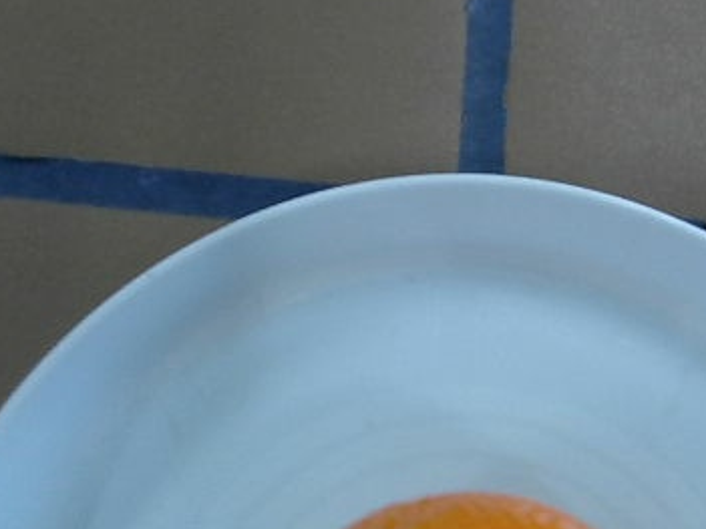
Seen from the camera, the plate at (455, 318) lies at a depth of 186 mm.
Measured point to point, the plate at (455, 318) and the spot at pixel (27, 202) are 93 mm apart.
The camera depth at the spot at pixel (27, 202) is 199 mm.
Straight-line distance, the spot at pixel (596, 519) to the spot at pixel (55, 57): 149 mm.
The camera is separated from the spot at pixel (55, 57) by 206 mm.
